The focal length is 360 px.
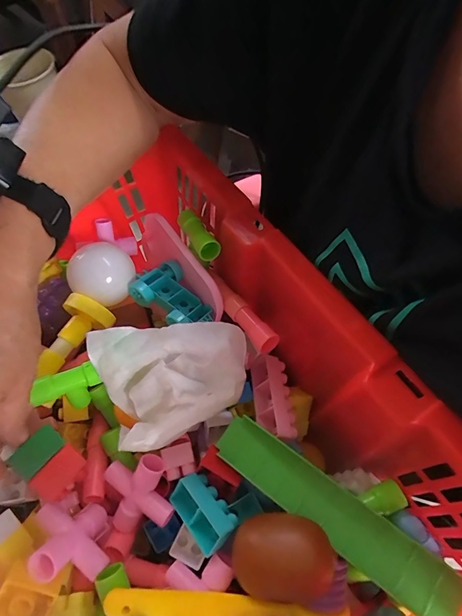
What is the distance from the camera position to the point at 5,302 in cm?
19.9

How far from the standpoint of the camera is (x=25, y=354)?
8.15 inches

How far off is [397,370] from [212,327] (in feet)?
0.428

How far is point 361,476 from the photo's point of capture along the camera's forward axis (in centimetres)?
27.2

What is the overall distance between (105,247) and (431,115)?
0.848 ft

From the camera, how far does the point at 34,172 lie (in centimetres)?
22.2

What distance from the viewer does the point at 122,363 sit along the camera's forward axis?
256mm

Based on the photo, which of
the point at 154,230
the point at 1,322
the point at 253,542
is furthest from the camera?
the point at 154,230

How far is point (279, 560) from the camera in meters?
0.218

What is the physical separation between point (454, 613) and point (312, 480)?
10.5cm

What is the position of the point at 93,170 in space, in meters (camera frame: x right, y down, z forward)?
(-0.101, -0.102, 0.264)

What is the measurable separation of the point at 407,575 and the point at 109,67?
0.405m

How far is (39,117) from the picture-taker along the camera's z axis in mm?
249

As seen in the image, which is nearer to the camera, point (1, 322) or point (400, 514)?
point (1, 322)

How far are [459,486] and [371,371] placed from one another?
0.078 meters

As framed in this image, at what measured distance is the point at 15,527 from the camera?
0.243 meters

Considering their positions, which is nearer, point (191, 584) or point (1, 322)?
point (1, 322)

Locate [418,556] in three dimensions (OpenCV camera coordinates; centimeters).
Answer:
(12.1, 16.0, 23.0)

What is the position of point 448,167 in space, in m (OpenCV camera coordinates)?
(0.100, -0.064, 0.164)

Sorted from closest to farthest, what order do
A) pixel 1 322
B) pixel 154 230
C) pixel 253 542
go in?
pixel 1 322, pixel 253 542, pixel 154 230

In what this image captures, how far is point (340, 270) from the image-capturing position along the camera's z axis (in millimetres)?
229

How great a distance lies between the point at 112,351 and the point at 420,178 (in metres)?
0.216

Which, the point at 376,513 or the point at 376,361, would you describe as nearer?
the point at 376,361
